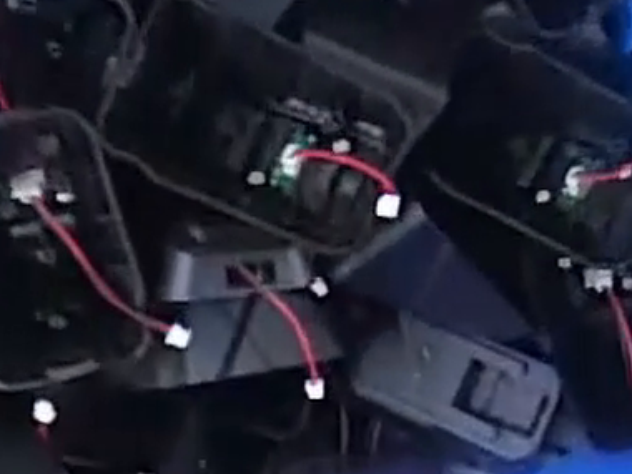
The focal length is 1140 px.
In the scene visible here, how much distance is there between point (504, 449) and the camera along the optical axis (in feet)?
1.124

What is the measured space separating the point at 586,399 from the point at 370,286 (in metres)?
0.072

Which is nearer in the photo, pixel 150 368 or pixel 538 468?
pixel 150 368

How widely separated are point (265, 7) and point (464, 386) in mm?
136

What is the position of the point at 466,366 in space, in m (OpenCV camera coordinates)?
(0.045, 0.039, 0.350)

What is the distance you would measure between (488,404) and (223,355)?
0.302 ft

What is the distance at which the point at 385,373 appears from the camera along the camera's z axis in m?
0.358

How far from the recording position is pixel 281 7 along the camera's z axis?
0.963ft

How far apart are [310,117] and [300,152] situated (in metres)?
0.013

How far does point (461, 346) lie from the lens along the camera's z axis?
0.354 meters

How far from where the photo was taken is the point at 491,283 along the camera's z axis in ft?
1.112

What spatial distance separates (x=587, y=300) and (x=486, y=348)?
0.113 ft

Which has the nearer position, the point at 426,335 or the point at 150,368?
the point at 150,368

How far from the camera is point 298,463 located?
0.382m

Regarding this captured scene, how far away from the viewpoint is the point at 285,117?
29.3cm

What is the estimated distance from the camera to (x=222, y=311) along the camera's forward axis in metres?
0.311

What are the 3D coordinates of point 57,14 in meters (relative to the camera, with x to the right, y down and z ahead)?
(-0.066, -0.057, 0.286)

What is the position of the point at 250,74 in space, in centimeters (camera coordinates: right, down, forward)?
(-1.7, -4.2, 29.1)

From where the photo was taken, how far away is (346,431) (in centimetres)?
37.3

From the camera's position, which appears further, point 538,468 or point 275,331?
point 538,468
